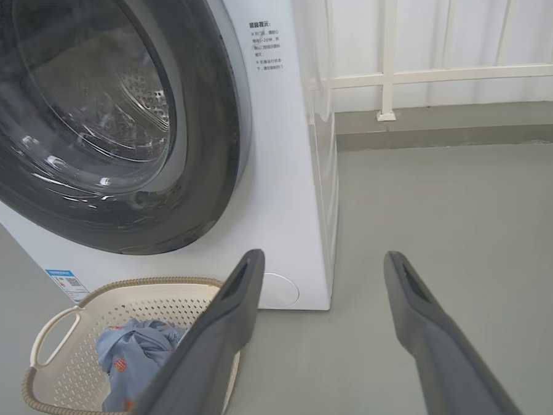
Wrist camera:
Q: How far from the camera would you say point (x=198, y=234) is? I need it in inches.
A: approx. 17 in
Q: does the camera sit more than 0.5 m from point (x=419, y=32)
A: yes
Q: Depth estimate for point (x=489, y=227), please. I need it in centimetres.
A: approx. 67 cm
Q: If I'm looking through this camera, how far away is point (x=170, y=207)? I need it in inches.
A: approx. 17 in
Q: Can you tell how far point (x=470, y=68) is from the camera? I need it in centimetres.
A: approx. 97 cm
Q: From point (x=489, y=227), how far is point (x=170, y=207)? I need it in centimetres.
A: approx. 69 cm
